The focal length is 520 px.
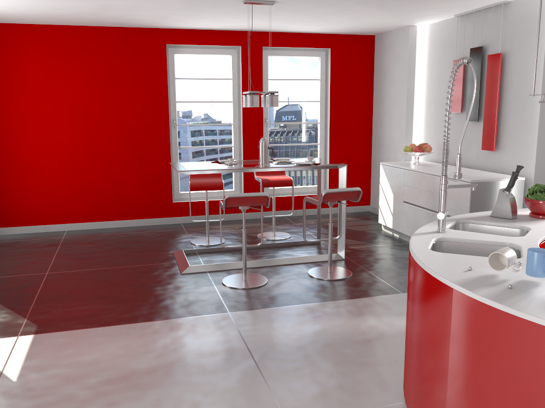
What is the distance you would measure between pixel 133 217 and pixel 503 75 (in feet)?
15.8

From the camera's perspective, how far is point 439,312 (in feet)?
6.99

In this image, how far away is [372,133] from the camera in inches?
308

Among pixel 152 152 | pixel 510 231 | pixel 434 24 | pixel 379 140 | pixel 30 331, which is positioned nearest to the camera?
pixel 510 231

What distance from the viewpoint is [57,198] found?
6742 millimetres

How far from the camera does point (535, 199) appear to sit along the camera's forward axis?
3.18 meters

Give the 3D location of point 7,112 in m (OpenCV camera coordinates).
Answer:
(-3.27, -1.14, 6.41)

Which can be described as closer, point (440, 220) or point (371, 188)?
point (440, 220)

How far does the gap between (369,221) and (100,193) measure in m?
3.68

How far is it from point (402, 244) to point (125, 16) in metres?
4.10

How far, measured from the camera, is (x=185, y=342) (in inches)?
139

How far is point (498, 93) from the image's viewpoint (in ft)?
17.7

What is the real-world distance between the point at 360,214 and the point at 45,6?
4.88 meters

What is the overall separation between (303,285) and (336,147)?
3.49 meters

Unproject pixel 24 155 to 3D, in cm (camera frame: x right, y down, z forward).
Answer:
(-313, -61, 655)

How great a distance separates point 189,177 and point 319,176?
155 cm

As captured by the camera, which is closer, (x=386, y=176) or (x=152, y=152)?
(x=386, y=176)

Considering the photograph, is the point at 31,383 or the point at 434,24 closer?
the point at 31,383

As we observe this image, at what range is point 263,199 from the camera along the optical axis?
4.46 m

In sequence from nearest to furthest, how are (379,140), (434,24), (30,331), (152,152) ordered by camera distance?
(30,331), (434,24), (152,152), (379,140)

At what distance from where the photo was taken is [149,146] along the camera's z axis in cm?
695

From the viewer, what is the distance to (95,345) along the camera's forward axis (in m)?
3.48

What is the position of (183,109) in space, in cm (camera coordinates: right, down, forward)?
(-122, -130, 711)
